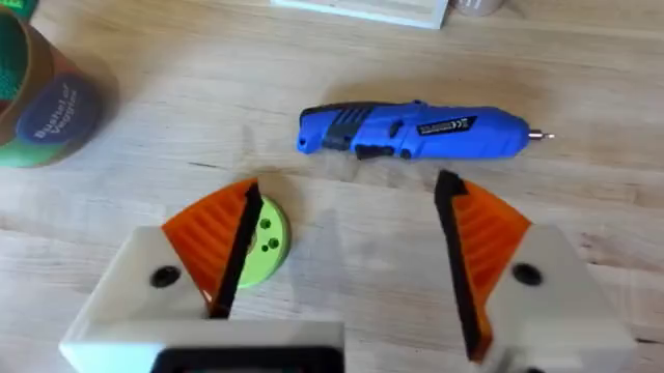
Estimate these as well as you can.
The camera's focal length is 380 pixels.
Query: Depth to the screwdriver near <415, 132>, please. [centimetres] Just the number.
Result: 32.6
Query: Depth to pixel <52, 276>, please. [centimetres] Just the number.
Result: 36.6
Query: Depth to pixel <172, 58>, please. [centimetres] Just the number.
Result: 41.0
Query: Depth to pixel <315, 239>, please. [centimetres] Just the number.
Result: 35.3
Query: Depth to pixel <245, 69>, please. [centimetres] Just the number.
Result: 39.9
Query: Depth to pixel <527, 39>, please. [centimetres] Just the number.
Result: 37.9
